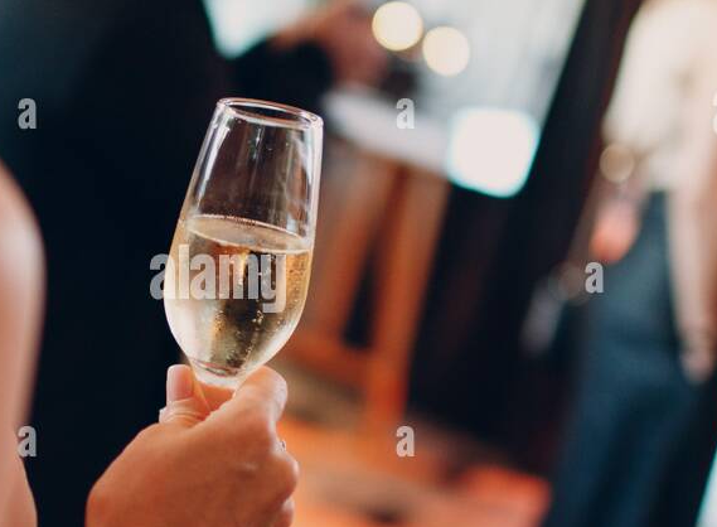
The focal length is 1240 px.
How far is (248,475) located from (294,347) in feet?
12.3

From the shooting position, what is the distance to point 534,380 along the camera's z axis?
4314 millimetres

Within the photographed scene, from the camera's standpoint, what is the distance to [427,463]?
4102mm

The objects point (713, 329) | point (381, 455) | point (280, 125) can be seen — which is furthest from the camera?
point (381, 455)

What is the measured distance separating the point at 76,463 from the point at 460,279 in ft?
12.0

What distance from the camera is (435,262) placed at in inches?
175

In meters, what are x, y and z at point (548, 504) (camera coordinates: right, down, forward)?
(0.36, 0.46, 2.39)

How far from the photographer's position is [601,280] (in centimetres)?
237

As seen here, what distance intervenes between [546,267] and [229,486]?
370 centimetres

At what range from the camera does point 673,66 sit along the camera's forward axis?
221 cm

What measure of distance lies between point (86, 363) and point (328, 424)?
118 inches

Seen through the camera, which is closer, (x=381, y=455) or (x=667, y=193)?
(x=667, y=193)

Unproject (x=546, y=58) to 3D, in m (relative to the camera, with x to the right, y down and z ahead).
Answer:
(0.47, -0.51, 3.24)

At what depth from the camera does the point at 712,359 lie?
2216 millimetres

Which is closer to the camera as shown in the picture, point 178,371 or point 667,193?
point 178,371

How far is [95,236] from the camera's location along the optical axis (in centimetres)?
117

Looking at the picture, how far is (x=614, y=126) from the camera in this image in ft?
7.88

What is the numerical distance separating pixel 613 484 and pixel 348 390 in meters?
2.19

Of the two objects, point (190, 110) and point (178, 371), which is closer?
point (178, 371)

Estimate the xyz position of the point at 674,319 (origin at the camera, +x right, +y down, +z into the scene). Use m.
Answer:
(0.55, 0.10, 2.24)

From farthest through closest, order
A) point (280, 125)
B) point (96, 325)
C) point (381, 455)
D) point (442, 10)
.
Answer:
point (381, 455), point (442, 10), point (96, 325), point (280, 125)

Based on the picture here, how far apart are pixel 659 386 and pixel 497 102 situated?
4.11 ft

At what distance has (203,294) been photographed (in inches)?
27.7
